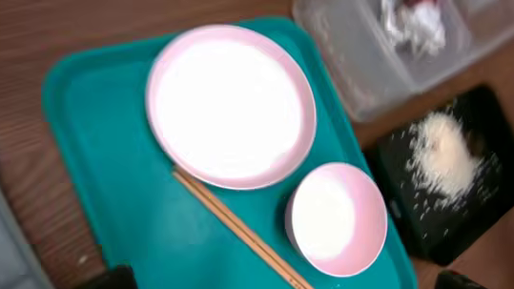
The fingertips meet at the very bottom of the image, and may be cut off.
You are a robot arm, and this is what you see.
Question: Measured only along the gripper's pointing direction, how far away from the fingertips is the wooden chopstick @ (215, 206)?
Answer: The wooden chopstick @ (215, 206) is 20.5 centimeters ahead.

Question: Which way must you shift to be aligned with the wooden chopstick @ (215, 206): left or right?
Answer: Left!

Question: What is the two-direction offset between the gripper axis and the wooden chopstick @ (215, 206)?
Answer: Move 7.3 centimeters to the left and 10.2 centimeters down.

